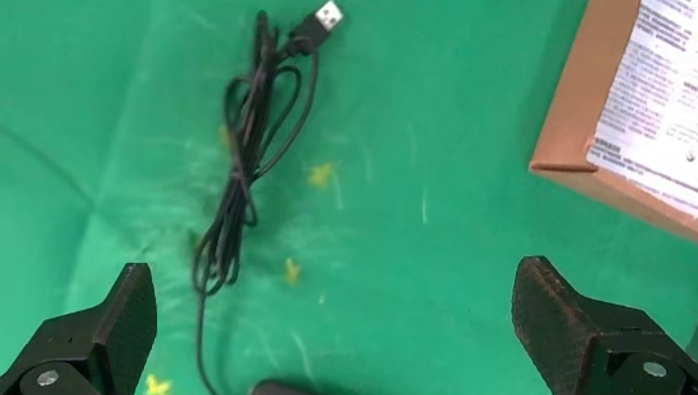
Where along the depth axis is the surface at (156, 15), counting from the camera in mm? 287 mm
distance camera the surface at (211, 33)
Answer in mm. 298 mm
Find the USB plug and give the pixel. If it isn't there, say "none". (328, 17)
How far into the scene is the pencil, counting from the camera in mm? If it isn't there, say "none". none
